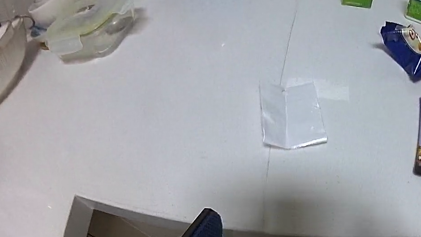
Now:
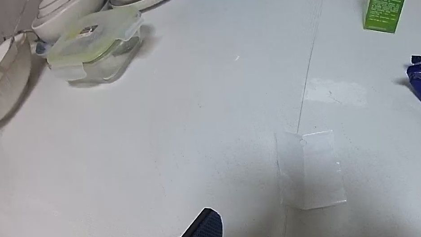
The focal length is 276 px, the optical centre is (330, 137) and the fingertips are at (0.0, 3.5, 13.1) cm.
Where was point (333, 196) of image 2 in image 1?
[314, 135]
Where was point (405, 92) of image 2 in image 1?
[380, 54]
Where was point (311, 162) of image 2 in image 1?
[293, 107]
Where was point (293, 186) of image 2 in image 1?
[276, 128]
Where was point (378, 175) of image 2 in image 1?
[357, 121]
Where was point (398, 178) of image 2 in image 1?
[376, 122]
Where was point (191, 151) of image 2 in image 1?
[180, 109]
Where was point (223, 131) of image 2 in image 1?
[211, 88]
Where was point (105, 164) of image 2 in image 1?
[96, 126]
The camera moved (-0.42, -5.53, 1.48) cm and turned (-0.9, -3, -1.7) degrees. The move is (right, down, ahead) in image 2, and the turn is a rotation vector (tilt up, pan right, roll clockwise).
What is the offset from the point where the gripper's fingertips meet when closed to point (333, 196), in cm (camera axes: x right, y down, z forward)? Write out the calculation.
Same point in image 1: (314, 135)
Lens distortion: small
With the camera's turn undone = (314, 135) rotated by (0.9, 3, 1.7) degrees = (329, 130)
Disparity in y = 130 - 196 = -66 px
Pixels from centre = 130 - 137 = -7 px
Depth = (focal length * move down - pixels from centre * move ahead) / disparity = (276 * (-5.53) - (-7) * 1.48) / (-66) = (-1526.28 - (-10.36)) / (-66) = -1515.92 / (-66) = 23.0 cm
Right of the camera ≈ 0.2 cm
Down from the camera ≈ 5.1 cm
From the fingertips = (right, down, depth) - fingertips = (0.2, 5.1, 23.0) - (0.0, 3.5, 13.1) = (0.2, 1.6, 9.9) cm
Between the fingers? no
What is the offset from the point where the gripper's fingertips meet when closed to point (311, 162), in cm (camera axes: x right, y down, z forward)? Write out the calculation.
Same point in image 1: (293, 107)
Lens distortion: small
With the camera's turn undone = (293, 107) rotated by (0.9, 3, 1.7) degrees = (309, 102)
Disparity in y = 102 - 162 = -60 px
Pixels from centre = 102 - 137 = -35 px
Depth = (focal length * move down - pixels from centre * move ahead) / disparity = (276 * (-5.53) - (-35) * 1.48) / (-60) = (-1526.28 - (-51.8)) / (-60) = -1474.48 / (-60) = 24.6 cm
Right of the camera = (x - centre x) * depth / focal length = (311 - 330) * 24.6 / 276 = -1.7 cm
Down from the camera = (y - centre y) * depth / focal length = (162 - 137) * 24.6 / 276 = 2.2 cm
From the fingertips = (right, down, depth) - fingertips = (-1.7, 2.2, 24.6) - (0.0, 3.5, 13.1) = (-1.7, -1.3, 11.5) cm
Between the fingers? no
